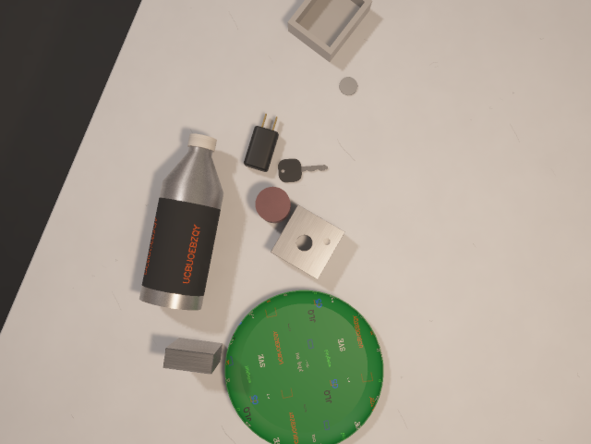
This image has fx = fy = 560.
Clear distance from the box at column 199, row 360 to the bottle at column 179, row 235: 39 mm
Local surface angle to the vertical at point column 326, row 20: 90°
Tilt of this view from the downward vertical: 3°
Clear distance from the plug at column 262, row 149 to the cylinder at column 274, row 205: 21 mm
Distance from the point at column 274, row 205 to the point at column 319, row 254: 72 mm
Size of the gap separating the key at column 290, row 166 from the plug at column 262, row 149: 9 mm
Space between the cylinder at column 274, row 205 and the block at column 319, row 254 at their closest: 4 mm
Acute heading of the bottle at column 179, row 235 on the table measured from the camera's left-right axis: 79°
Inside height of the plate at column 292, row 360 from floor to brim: 12 mm
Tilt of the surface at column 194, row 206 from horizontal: 20°
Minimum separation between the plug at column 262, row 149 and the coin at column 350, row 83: 79 mm
